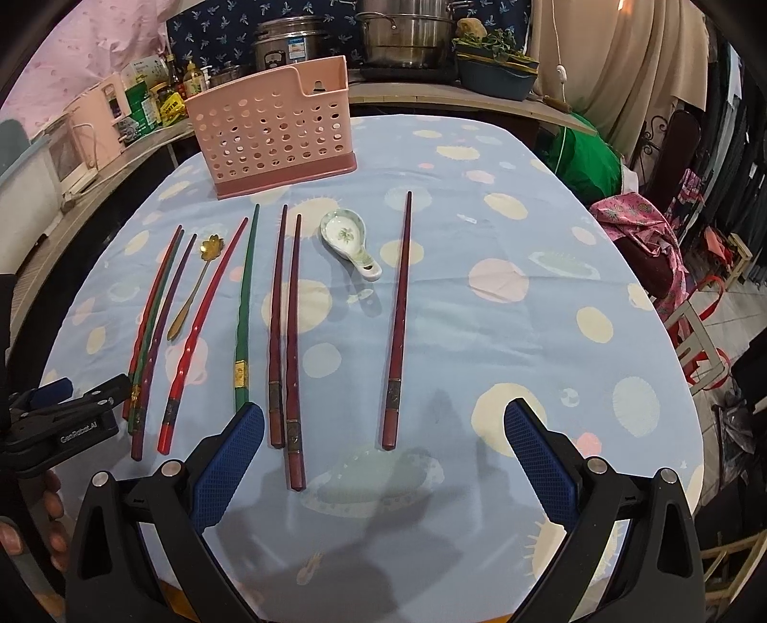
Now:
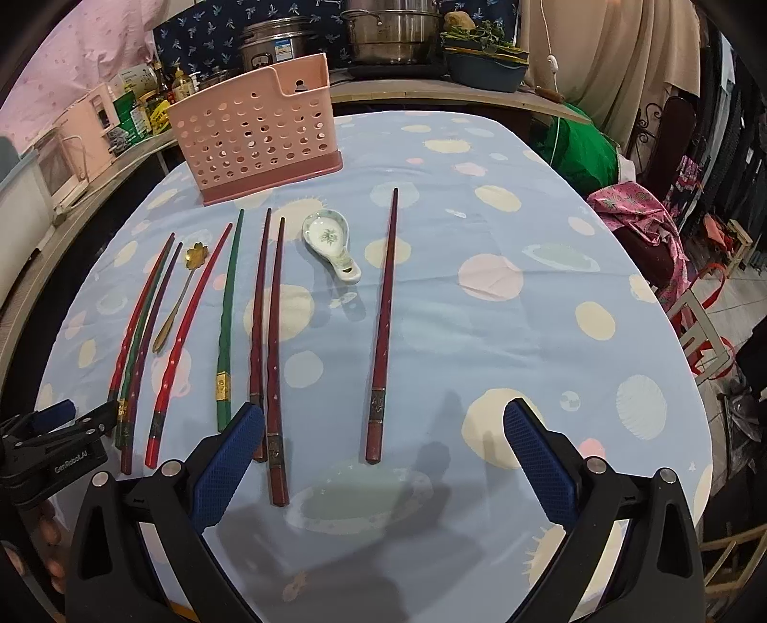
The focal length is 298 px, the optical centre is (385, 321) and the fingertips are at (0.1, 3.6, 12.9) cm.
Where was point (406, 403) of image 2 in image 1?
[420, 394]
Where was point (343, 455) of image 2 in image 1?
[360, 441]
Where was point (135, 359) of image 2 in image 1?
[148, 346]
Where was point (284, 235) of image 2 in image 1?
[301, 231]
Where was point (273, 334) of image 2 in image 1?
[291, 325]
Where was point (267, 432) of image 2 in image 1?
[285, 419]
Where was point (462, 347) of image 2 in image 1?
[470, 344]
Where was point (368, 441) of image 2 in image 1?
[385, 428]
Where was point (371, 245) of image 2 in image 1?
[387, 245]
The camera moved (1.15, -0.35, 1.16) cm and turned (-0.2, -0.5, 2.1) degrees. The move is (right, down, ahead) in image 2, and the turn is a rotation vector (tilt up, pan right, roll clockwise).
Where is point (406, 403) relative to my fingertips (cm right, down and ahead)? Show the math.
Same point in image 1: (420, 394)
Lens distortion: small
Without the rotation = (420, 394) rotated by (0.2, 0.5, -2.1) degrees = (425, 392)
Shift in x = 425 - 406 = 19 px
Pixels from centre = 425 - 385 = 40 px
Depth = (focal length * move right - pixels from centre * move ahead) / shift = (298 * 1.15 - 40 * 1.16) / 19 = (342.7 - 46.4) / 19 = 296.3 / 19 = 15.6 cm
Right of the camera = (x - centre x) * depth / focal length = (406 - 385) * 15.6 / 298 = 1.1 cm
Down from the camera = (y - centre y) * depth / focal length = (403 - 321) * 15.6 / 298 = 4.3 cm
Offset = (right, down, depth) - fingertips = (1.1, 4.3, 15.6) - (0.1, 3.6, 12.9) = (1.0, 0.7, 2.7) cm
Is that point where the fingertips would close? no
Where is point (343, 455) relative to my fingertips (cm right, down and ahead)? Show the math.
Same point in image 1: (360, 441)
Lens distortion: too large to triangulate
Depth by eye ≈ 14.2 cm
Right of the camera ≈ -2.2 cm
Down from the camera ≈ 6.9 cm
Offset = (right, down, depth) - fingertips = (-2.2, 6.9, 14.2) - (0.1, 3.6, 12.9) = (-2.3, 3.3, 1.3) cm
Is that point where the fingertips would close? no
